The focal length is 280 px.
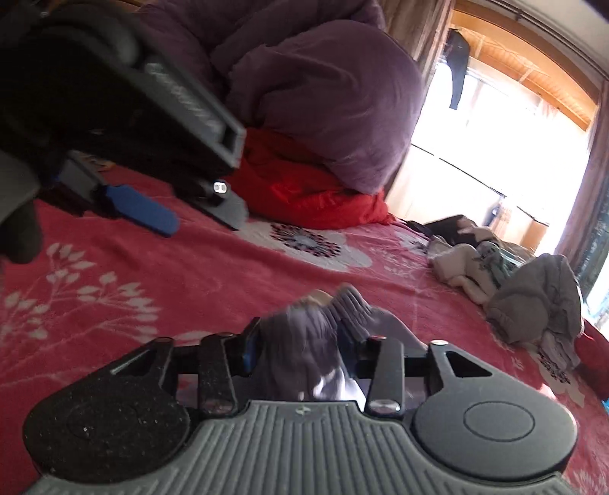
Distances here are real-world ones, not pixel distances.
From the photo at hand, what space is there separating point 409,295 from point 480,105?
3.406m

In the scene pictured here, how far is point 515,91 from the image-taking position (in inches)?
84.38

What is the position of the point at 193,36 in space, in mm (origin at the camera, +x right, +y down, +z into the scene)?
(-260, -530, 492)

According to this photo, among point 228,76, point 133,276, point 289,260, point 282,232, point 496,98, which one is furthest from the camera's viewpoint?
point 496,98

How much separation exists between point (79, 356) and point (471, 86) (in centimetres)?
380.9

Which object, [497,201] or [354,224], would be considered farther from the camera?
[497,201]

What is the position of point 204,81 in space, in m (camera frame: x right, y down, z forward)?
(-0.227, -0.411, 0.545)

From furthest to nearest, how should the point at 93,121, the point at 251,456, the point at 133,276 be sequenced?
the point at 133,276
the point at 93,121
the point at 251,456

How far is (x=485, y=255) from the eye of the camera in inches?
20.31

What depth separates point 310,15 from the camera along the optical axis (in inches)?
18.30

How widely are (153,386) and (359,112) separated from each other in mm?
498

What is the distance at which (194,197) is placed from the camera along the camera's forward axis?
12.0 centimetres

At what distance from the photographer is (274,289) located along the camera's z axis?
300 millimetres

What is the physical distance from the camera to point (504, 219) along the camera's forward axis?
2646mm

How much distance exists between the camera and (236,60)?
535 millimetres

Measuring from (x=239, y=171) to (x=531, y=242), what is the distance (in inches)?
133.78

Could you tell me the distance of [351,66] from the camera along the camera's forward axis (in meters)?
0.416

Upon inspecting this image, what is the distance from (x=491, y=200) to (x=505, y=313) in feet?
10.058

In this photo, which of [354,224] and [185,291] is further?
[354,224]

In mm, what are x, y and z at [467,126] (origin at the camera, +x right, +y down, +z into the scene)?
(1962, -1540, 2665)

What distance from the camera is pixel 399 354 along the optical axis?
0.084 m

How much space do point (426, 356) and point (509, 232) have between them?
3.564 meters

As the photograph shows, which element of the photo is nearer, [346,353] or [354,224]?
[346,353]
